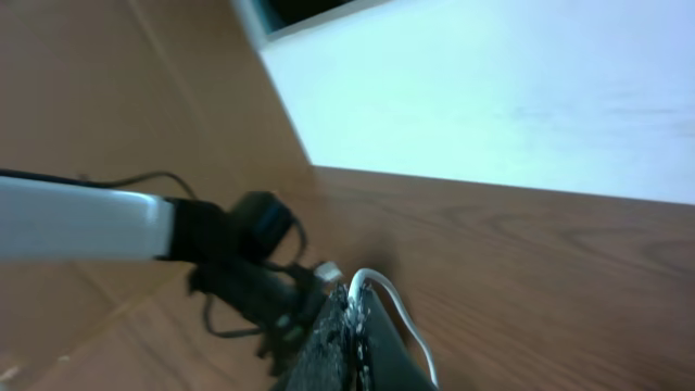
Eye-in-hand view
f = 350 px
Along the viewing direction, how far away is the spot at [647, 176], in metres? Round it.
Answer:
0.49 m
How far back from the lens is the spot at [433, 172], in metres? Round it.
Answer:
0.76 m
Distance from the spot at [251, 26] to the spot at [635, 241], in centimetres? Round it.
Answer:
90 cm
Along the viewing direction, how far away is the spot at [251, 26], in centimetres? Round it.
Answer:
90 cm
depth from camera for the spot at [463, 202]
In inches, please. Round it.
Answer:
26 in
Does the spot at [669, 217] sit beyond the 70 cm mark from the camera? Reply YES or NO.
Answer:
NO
